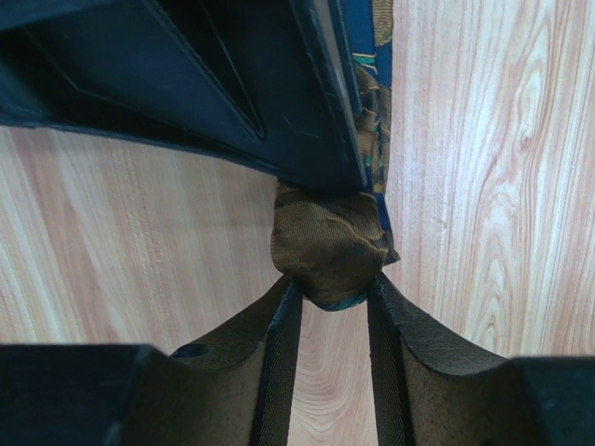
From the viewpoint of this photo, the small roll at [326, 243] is 0.121 m away.
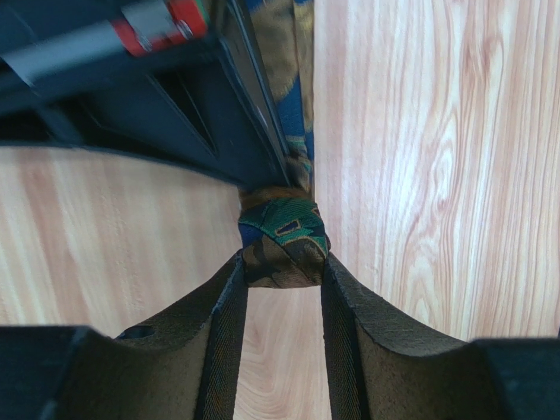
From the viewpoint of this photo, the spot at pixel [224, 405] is 0.098 m away.
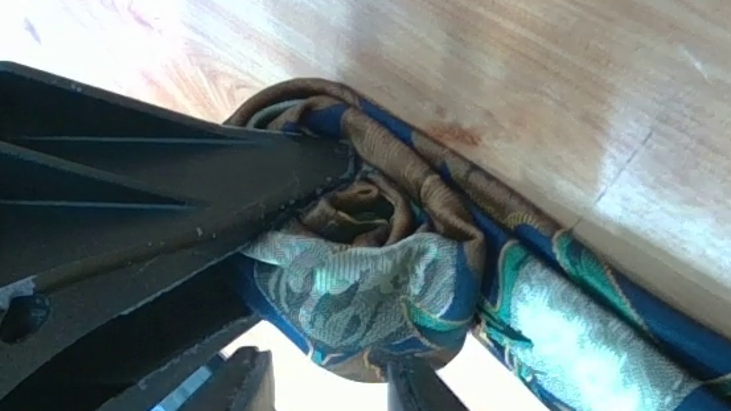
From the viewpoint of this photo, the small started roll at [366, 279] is 0.162 m away.
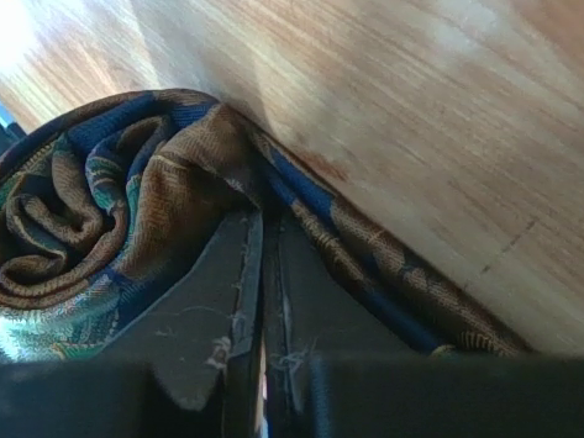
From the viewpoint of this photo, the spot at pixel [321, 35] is 0.104 m away.
